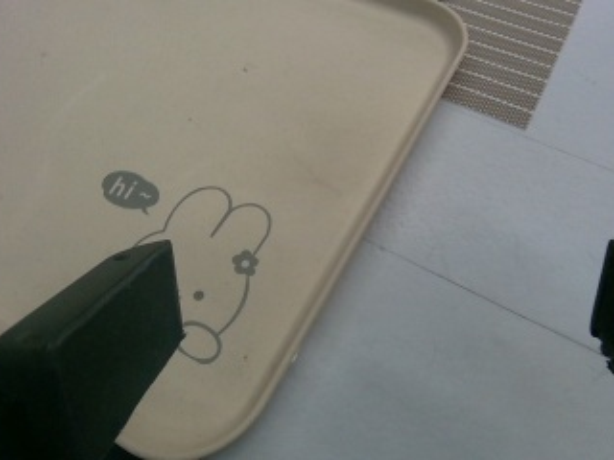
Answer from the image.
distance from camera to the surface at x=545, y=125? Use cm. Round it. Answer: 21 centimeters.
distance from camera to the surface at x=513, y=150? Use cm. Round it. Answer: 20 centimeters.
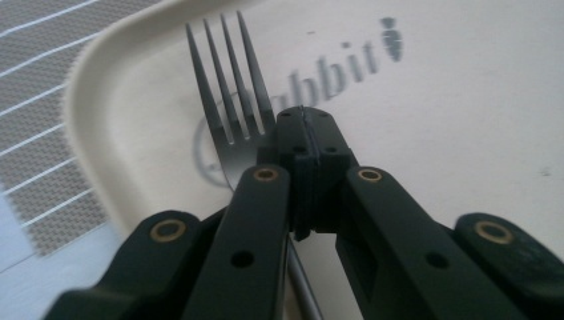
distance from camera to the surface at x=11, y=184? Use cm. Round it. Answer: 10 centimeters.
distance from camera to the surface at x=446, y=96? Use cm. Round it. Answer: 12 centimeters.
